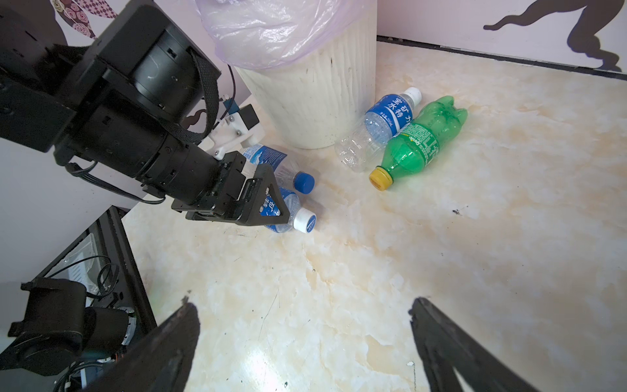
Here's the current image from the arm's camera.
distance from camera to the bin at pixel (305, 101)? Reply in plain English.
I'd estimate 0.329 meters.
Compared with the surface at (169, 330), is the surface at (564, 40) closer to the camera?
nope
Tell me the distance between the camera and the surface at (346, 254). Reply in plain English.
Somewhere near 0.312 meters.
How far off is the bin at pixel (305, 101) from the surface at (190, 75)? Reply in plain English.
Close to 0.184 meters.
Find the distance between the surface at (190, 75) and the camera. Reply in plain English.
About 0.173 meters from the camera.
I'd like to know the distance between the surface at (564, 40) and the surface at (227, 332). Reply in plain English.
They're about 0.676 meters apart.
What's the range from the camera to the surface at (255, 233)? Reply in plain English.
About 0.378 meters.
